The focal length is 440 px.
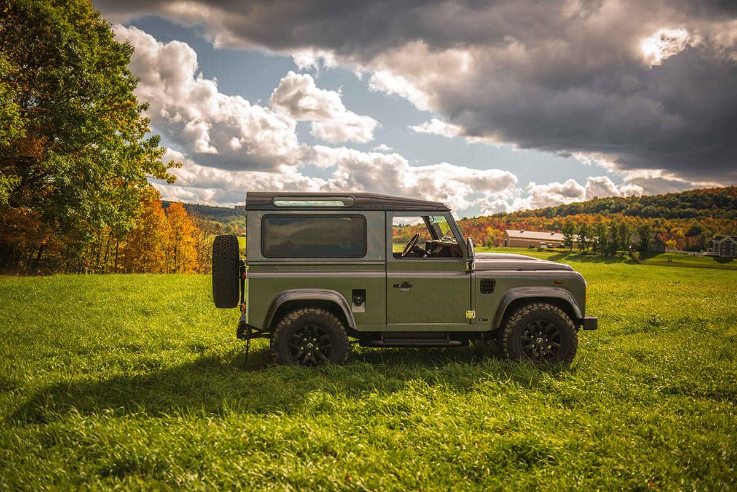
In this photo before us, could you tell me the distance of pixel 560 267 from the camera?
22.6ft

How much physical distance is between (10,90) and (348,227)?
17725mm

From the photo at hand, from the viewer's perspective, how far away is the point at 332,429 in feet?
14.5

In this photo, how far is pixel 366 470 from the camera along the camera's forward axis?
369 cm

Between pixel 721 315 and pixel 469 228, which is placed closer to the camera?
pixel 469 228

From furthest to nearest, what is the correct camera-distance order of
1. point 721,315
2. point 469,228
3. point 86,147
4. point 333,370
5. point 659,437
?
point 86,147, point 721,315, point 469,228, point 333,370, point 659,437

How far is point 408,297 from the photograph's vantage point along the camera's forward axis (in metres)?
6.46

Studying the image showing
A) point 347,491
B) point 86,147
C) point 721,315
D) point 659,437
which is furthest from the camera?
point 86,147

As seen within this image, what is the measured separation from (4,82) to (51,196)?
4.80 metres

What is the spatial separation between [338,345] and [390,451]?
2.48m

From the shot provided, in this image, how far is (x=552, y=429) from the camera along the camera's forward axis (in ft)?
14.7

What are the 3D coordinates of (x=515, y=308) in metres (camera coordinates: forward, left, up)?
(6.70, -2.22, -0.94)

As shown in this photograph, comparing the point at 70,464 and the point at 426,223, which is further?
the point at 426,223

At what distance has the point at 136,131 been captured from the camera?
2420 centimetres

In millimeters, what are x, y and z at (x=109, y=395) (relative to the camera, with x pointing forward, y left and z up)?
(5414, 3162, -1823)

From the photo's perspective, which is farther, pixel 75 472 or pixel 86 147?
pixel 86 147

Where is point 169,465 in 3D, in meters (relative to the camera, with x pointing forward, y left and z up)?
(3.73, 1.67, -1.85)

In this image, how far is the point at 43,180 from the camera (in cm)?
2080

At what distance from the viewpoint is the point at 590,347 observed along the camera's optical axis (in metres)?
8.02

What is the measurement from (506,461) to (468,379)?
1909 mm

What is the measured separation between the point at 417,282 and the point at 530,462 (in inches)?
117

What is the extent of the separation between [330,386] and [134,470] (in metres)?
2.27

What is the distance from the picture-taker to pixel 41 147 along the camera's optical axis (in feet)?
64.5
